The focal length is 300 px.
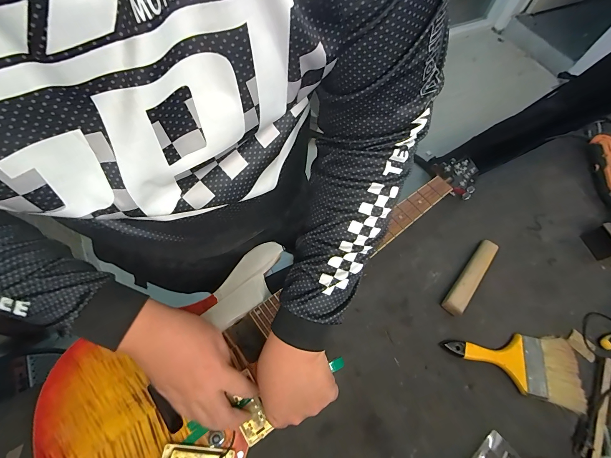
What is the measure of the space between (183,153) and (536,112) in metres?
1.512

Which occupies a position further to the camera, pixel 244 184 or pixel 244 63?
pixel 244 184

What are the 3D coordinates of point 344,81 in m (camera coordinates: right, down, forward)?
(0.032, -0.121, 0.243)

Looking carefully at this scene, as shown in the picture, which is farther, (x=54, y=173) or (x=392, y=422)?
(x=392, y=422)

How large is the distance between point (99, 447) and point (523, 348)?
0.682m

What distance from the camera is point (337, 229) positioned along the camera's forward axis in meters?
0.300

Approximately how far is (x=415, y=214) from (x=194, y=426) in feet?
1.705

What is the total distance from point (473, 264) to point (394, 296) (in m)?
0.175

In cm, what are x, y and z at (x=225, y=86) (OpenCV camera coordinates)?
(-5.0, -8.9, 18.6)

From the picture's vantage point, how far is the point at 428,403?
0.490m

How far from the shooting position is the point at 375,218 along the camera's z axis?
0.979 feet

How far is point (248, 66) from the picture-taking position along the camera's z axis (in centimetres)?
17.9

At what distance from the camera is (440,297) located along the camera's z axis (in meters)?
0.574

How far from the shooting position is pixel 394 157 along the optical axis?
0.282 meters

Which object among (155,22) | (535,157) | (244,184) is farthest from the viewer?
(535,157)

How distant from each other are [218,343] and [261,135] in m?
0.261

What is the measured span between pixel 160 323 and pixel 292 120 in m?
0.271

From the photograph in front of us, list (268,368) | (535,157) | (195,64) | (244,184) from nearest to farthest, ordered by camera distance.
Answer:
(195,64)
(244,184)
(268,368)
(535,157)

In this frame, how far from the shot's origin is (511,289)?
0.583m

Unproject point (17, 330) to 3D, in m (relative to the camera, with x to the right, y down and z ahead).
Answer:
(-1.030, 0.364, 1.057)

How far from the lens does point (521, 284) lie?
59.1 centimetres

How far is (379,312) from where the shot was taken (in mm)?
554

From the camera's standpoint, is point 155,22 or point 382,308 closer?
point 155,22
